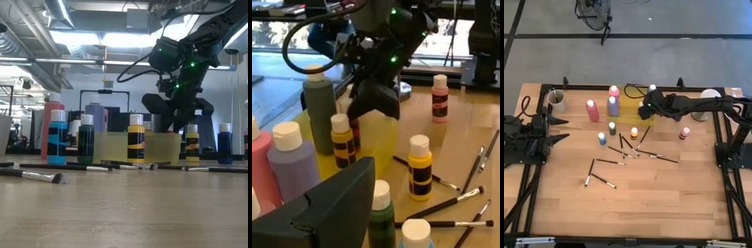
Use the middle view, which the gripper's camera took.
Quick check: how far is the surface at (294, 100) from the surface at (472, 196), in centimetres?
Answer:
Approx. 254 cm.
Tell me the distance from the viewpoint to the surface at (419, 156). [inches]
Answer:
Approx. 16 in.
